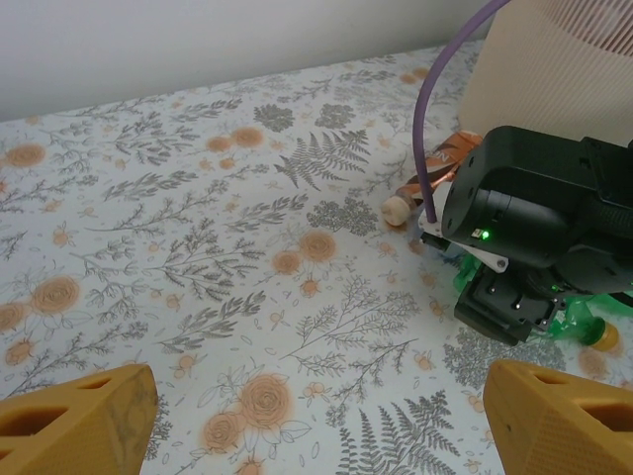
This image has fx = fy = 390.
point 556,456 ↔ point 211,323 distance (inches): 13.2
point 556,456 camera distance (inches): 2.7
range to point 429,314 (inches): 16.0
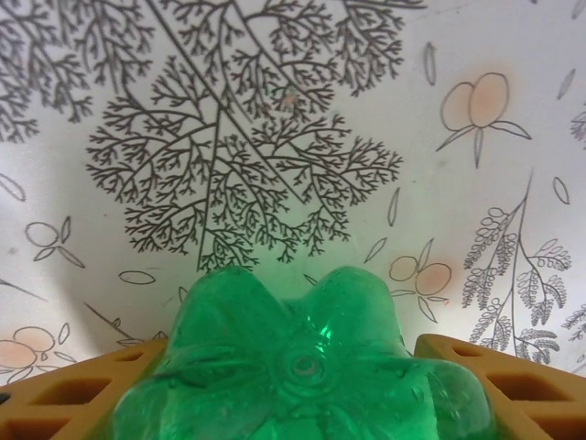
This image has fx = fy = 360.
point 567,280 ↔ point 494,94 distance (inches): 2.9
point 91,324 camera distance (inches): 3.3
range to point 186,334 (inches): 2.7
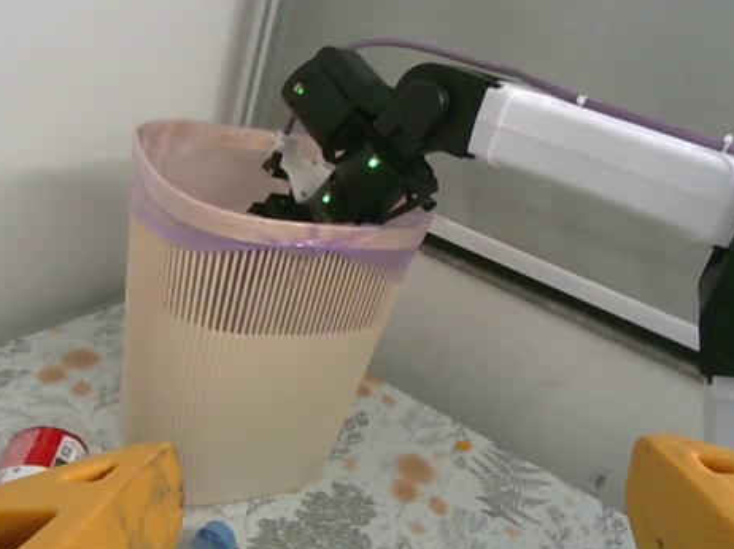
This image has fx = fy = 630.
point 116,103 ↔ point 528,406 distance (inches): 27.3
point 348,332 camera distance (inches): 21.4
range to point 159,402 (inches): 21.5
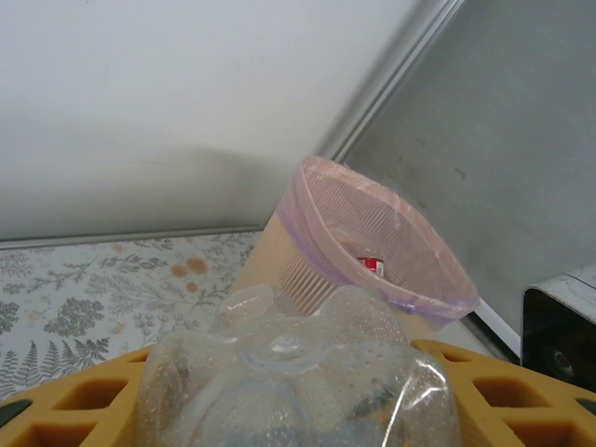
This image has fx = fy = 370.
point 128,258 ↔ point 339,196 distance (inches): 13.9
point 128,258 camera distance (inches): 23.4
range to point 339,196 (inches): 22.5
